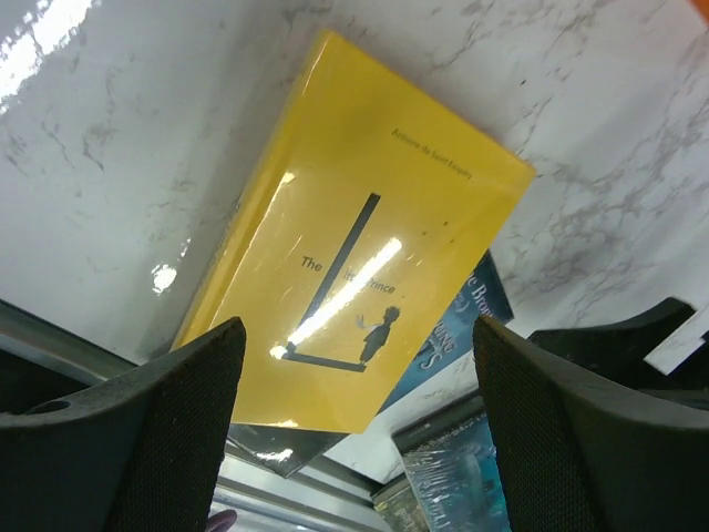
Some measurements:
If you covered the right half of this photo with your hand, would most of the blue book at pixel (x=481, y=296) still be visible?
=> no
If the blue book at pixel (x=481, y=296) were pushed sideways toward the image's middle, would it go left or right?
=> left
